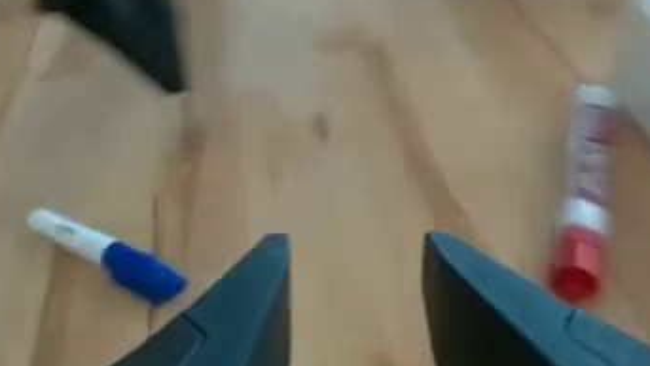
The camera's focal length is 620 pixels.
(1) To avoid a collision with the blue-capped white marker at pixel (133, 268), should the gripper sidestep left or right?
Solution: Right.
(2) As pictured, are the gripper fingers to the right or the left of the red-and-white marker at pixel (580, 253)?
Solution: Left.
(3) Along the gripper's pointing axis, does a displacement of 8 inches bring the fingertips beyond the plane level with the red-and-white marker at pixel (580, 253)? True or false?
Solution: True.
